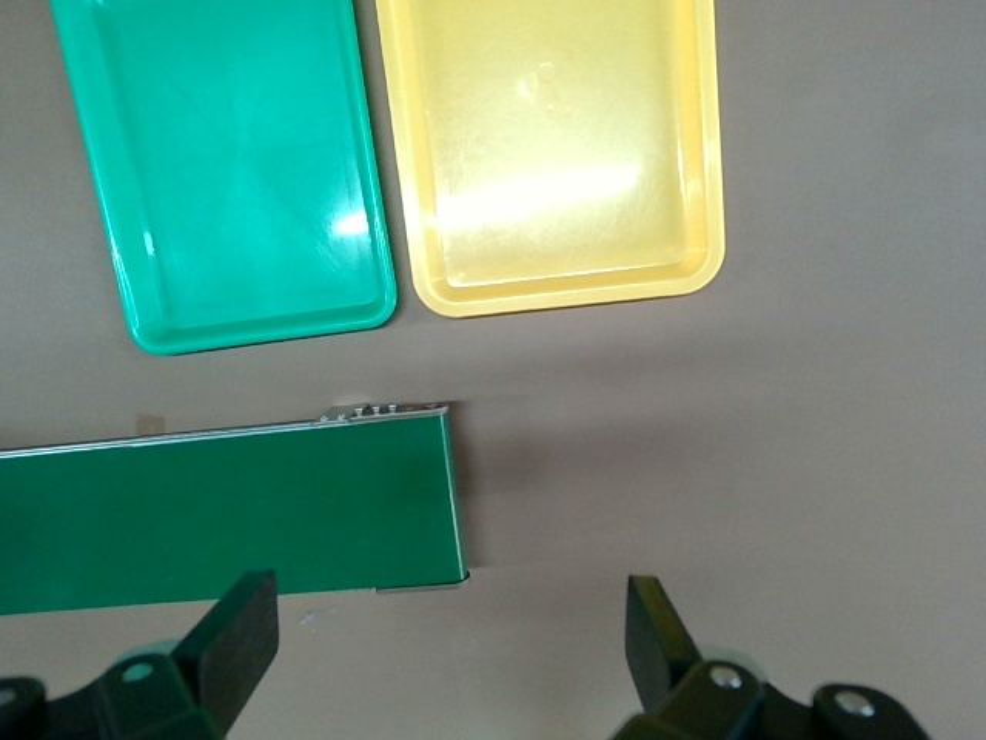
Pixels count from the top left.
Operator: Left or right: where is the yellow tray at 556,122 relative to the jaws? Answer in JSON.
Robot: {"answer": "right"}
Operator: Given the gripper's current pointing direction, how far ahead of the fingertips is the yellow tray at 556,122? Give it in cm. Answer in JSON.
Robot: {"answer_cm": 37.5}
